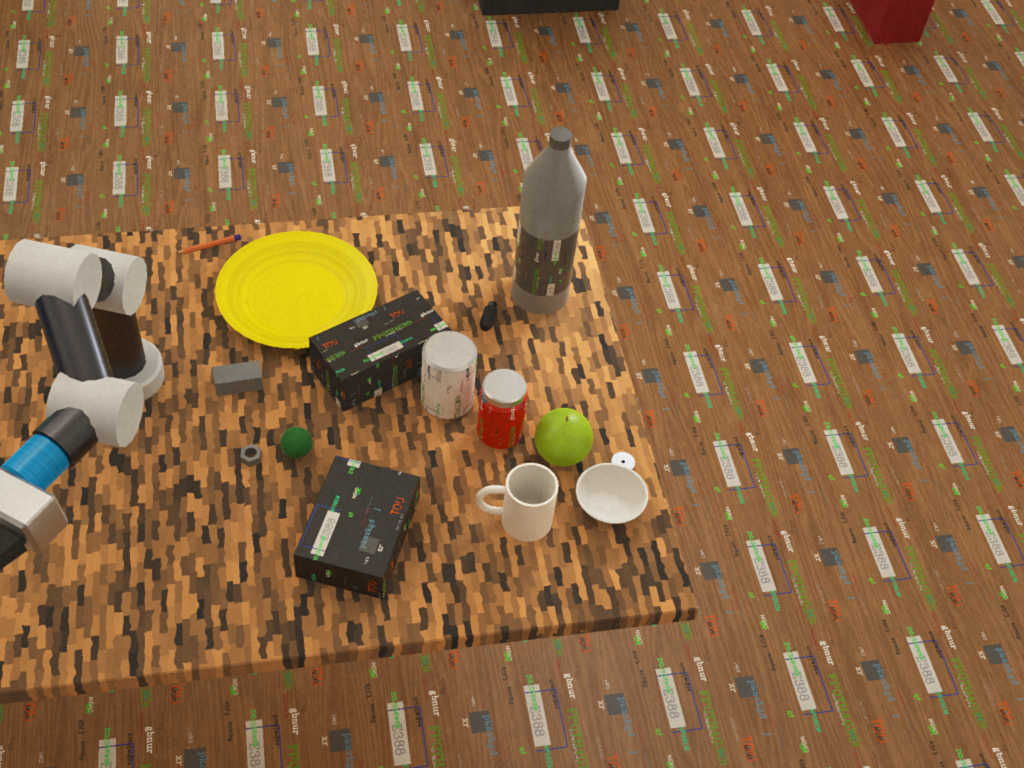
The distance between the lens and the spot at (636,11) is 12.0 feet.
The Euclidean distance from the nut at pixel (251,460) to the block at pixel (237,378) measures 0.4 feet.
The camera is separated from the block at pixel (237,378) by 5.9 feet.
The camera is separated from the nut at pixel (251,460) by 5.7 feet.
